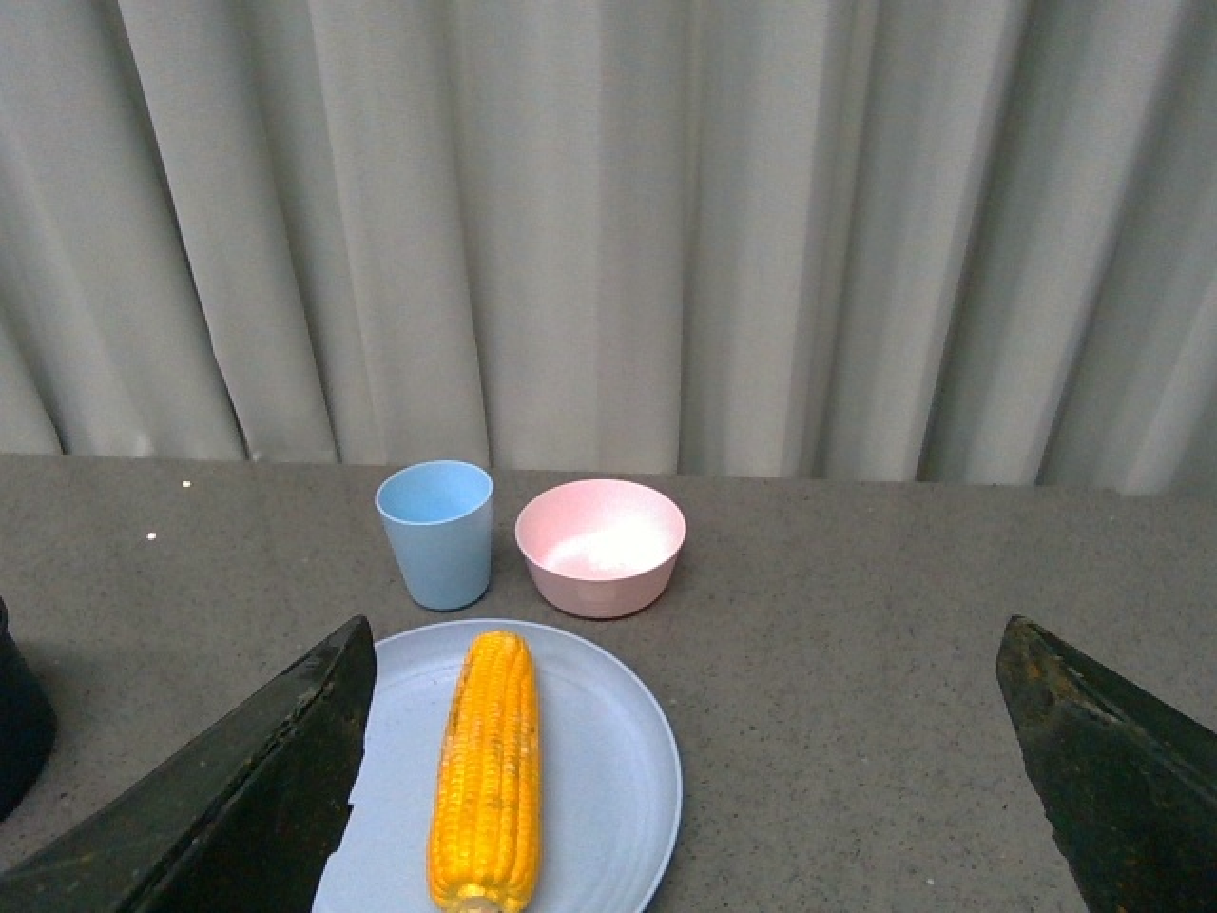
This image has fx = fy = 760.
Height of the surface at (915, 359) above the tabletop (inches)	4
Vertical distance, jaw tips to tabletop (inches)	11
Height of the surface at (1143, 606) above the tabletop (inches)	0
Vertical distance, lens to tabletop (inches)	14
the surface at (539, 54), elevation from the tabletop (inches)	13
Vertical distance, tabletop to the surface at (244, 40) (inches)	14
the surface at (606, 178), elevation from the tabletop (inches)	10
